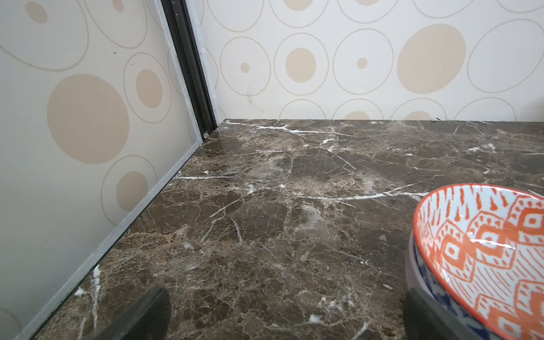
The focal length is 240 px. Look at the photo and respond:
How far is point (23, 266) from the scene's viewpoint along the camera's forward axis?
0.258 metres

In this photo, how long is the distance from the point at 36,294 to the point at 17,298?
17 millimetres

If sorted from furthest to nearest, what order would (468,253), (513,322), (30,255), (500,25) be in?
1. (500,25)
2. (30,255)
3. (468,253)
4. (513,322)

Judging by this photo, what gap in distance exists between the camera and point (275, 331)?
188 millimetres

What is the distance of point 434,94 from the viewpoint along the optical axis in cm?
41.2

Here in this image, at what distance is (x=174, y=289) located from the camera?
228 millimetres

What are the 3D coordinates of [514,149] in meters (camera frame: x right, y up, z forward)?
(0.355, 0.028, 0.325)

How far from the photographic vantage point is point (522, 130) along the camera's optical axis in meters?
0.360

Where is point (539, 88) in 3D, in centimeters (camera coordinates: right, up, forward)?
(44.7, 12.7, 36.8)

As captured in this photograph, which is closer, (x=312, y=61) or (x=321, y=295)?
(x=321, y=295)

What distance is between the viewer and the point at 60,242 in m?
0.291

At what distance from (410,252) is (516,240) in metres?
0.093

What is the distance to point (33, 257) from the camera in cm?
26.6

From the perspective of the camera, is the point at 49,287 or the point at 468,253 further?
the point at 49,287

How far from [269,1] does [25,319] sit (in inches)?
19.70

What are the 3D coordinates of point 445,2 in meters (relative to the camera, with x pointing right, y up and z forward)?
(0.266, 0.241, 0.344)

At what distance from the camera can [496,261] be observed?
167 mm

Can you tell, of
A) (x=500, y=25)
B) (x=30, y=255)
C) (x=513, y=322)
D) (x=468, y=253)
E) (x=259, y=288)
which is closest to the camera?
(x=513, y=322)

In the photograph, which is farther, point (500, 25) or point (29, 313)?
point (500, 25)

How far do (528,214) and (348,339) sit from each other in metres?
0.154

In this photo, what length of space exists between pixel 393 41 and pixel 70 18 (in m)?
0.452

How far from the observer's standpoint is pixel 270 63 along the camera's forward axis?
0.455m

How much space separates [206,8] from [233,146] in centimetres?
23.9
